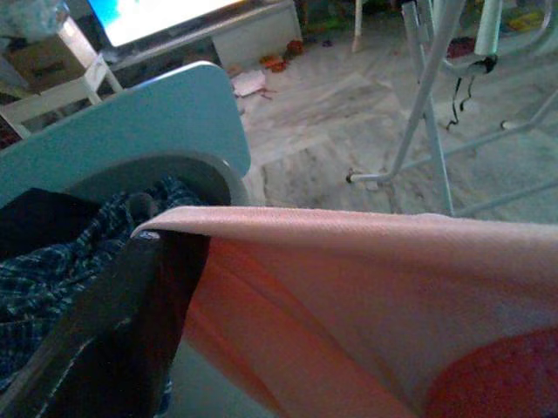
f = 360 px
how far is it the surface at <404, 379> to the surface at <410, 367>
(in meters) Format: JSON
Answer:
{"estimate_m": 0.006}
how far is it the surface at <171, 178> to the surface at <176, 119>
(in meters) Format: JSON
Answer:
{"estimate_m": 0.119}
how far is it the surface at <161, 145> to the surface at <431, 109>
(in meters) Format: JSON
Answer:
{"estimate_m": 0.531}
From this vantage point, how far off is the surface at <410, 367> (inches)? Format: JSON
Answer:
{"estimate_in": 4.2}
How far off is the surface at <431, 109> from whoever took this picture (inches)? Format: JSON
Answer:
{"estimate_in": 28.0}
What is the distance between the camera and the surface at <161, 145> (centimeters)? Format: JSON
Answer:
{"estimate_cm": 49.9}
